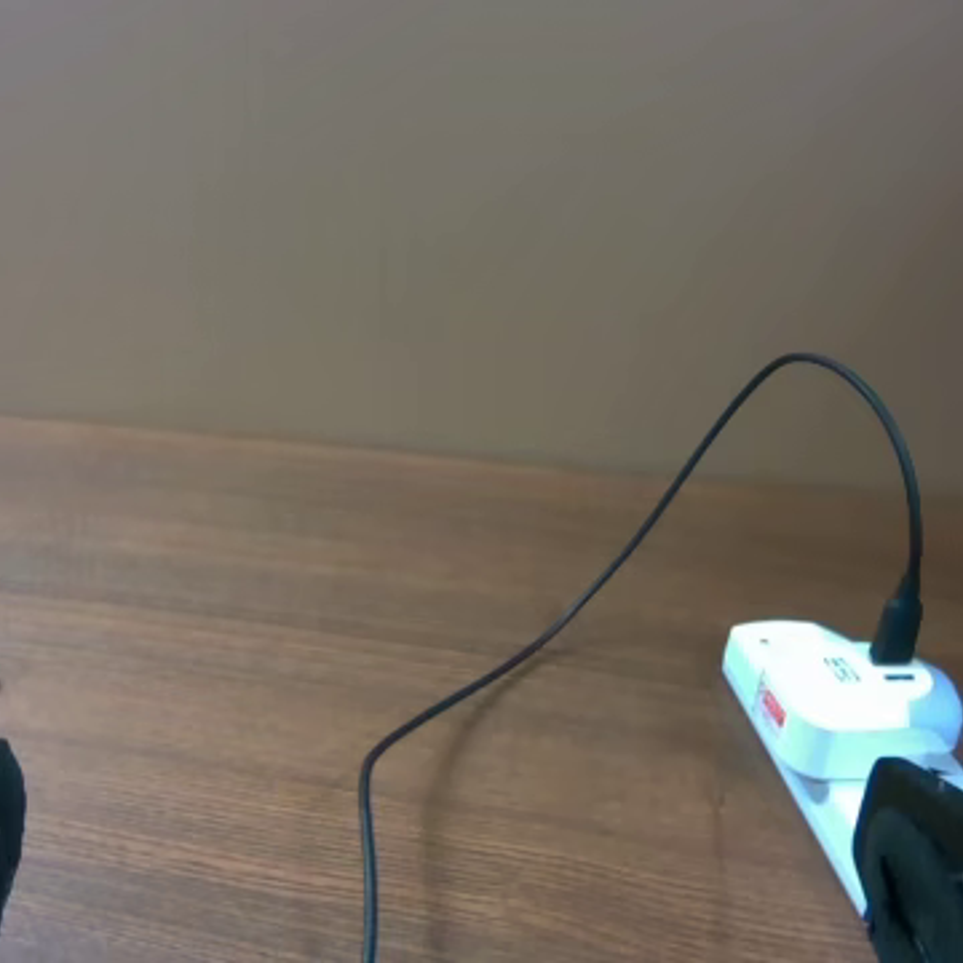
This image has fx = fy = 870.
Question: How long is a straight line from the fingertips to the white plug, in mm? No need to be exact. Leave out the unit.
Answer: 262

